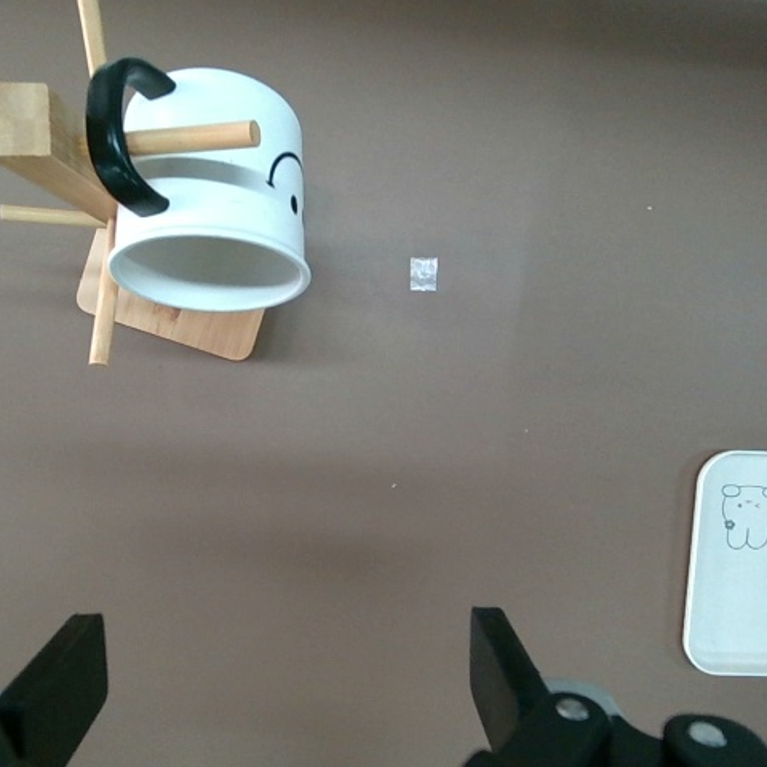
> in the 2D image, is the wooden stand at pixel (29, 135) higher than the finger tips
yes
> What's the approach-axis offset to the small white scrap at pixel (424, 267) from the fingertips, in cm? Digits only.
41.2
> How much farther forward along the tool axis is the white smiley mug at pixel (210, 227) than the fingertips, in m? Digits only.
0.104
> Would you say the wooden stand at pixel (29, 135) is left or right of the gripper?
left
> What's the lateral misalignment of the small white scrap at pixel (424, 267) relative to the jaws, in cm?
right: 9.4
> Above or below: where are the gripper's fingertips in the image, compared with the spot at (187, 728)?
above
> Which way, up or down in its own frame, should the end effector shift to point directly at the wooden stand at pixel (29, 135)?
up
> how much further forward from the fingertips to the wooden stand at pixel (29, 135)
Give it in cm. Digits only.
6.8
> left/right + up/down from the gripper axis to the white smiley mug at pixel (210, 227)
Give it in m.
left: 0.040; up: 0.121
